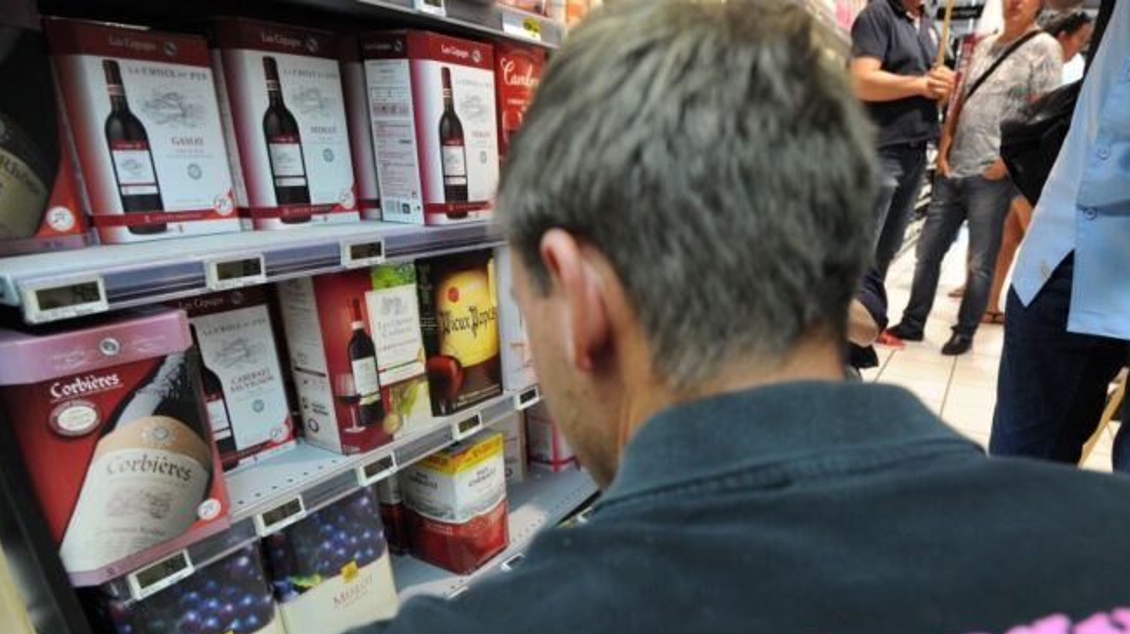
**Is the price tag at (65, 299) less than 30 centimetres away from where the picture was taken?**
Nope.

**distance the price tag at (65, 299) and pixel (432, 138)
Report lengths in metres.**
0.507 metres.

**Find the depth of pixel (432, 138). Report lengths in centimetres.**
116.6 centimetres.

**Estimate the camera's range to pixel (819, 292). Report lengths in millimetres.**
600 millimetres.

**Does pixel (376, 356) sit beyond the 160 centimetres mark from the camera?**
Nope.

